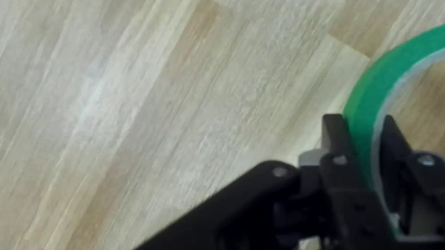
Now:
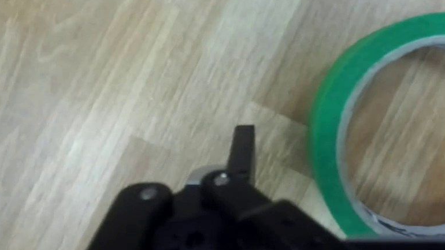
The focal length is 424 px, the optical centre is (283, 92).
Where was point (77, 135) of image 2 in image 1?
out of view
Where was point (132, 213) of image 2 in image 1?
on the gripper
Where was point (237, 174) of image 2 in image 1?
on the gripper
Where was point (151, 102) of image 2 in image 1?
out of view
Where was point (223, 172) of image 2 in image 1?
on the gripper
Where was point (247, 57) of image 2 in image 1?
out of view
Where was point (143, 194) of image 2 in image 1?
on the gripper
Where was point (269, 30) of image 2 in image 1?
out of view
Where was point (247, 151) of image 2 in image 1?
on the gripper
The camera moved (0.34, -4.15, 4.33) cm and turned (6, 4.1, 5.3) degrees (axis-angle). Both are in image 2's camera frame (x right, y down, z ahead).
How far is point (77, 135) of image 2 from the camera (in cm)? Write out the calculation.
Match in image 1: out of view, so can't triangulate
Depth by eye ≈ 17.9 cm
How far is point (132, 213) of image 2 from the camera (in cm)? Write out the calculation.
Match in image 1: it moves with the camera, so can't triangulate
Depth by eye ≈ 10.1 cm
